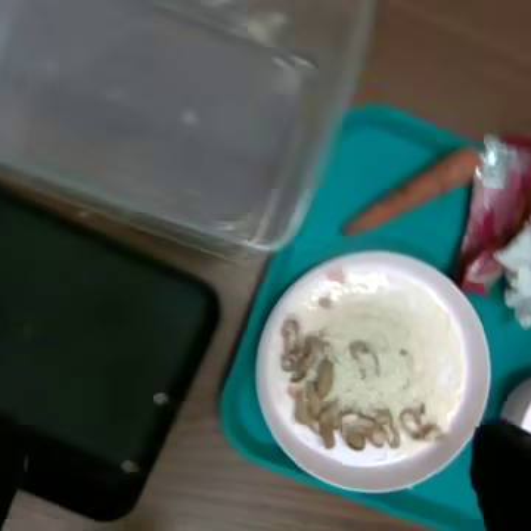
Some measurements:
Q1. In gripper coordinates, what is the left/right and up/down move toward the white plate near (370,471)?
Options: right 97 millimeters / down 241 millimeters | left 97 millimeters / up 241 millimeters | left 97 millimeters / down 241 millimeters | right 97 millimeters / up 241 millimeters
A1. right 97 millimeters / down 241 millimeters

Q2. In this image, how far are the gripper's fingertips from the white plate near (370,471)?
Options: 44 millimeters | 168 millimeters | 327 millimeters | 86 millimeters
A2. 327 millimeters

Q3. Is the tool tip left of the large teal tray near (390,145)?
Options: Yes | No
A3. Yes

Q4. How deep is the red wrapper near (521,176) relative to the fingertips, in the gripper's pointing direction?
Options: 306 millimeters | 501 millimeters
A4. 306 millimeters

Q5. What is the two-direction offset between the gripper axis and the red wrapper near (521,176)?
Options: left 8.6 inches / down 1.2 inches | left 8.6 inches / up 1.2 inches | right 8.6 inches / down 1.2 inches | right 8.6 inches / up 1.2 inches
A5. right 8.6 inches / down 1.2 inches

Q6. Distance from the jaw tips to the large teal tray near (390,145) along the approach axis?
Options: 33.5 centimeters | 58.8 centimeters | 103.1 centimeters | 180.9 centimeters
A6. 33.5 centimeters

